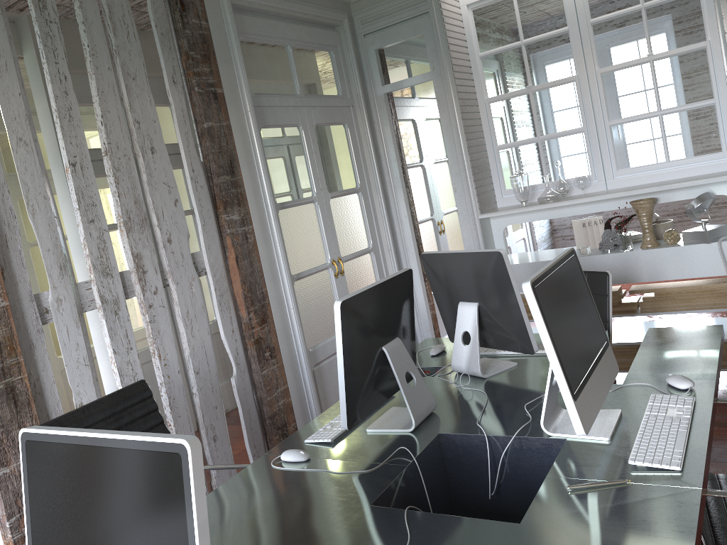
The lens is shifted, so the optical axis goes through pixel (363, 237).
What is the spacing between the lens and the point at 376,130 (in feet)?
14.3

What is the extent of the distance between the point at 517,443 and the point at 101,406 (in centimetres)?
134

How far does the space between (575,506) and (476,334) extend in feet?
3.29

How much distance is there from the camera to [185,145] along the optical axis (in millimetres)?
2974

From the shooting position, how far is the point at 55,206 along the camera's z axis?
94.6 inches

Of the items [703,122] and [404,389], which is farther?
[703,122]

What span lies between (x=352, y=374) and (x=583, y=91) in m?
2.80

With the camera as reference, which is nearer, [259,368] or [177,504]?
[177,504]

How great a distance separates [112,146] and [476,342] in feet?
5.56

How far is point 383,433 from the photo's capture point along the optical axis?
2.07m

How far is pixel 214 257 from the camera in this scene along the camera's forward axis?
3.03 metres

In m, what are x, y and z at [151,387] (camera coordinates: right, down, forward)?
(-1.50, 1.06, 4.44)

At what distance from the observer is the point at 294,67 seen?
12.4 feet

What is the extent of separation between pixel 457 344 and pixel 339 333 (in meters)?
0.75

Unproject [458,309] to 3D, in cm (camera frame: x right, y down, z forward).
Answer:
(38, 29, 250)

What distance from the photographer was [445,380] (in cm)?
245

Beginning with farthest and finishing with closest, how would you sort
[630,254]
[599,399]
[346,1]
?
1. [346,1]
2. [630,254]
3. [599,399]

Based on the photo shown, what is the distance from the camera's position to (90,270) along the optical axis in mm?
2487

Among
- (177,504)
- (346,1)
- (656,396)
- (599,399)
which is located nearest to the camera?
(177,504)

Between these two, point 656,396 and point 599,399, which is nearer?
point 599,399

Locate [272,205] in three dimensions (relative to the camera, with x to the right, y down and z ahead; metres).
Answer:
(-0.48, -0.17, 3.34)

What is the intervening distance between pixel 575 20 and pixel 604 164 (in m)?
0.92

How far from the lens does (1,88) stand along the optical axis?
2277mm
